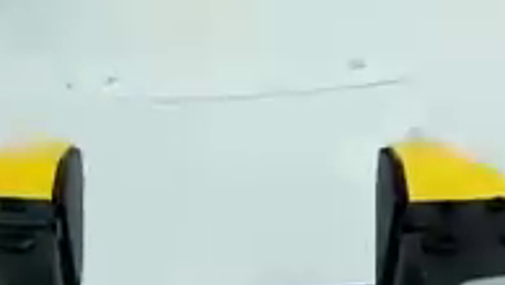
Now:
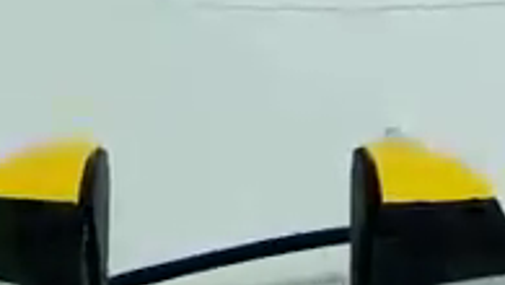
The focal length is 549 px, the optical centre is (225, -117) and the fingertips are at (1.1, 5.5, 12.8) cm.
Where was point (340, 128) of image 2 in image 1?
[276, 209]
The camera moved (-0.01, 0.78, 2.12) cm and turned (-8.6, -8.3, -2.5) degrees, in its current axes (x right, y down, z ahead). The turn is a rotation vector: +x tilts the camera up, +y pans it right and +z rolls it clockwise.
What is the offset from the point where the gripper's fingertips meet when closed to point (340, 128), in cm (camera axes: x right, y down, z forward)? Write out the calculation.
Same point in image 1: (276, 209)
Lens distortion: too large to triangulate
Depth ≈ 22.4 cm
Right of the camera ≈ 5.1 cm
Down from the camera ≈ 10.9 cm
Offset = (right, down, depth) - fingertips = (5.1, 10.9, 22.4) - (1.1, 5.5, 12.8) = (4.0, 5.4, 9.6) cm
Is that point where the fingertips would close? no
